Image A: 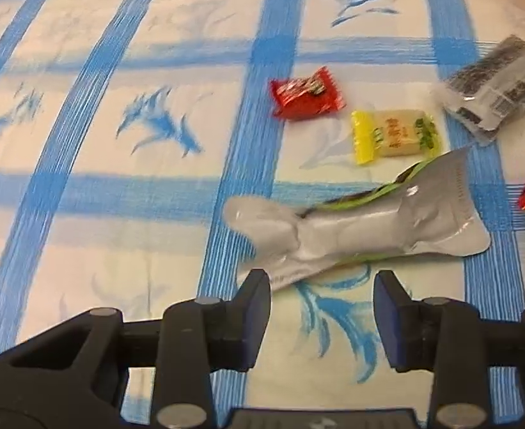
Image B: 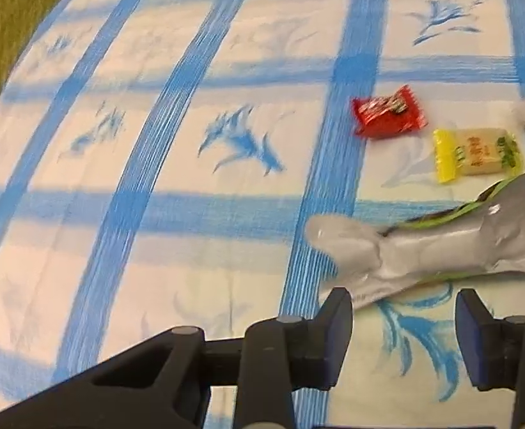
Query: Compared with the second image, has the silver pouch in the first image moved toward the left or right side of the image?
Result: left
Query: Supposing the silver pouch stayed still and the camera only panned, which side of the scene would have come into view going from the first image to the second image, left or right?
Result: left
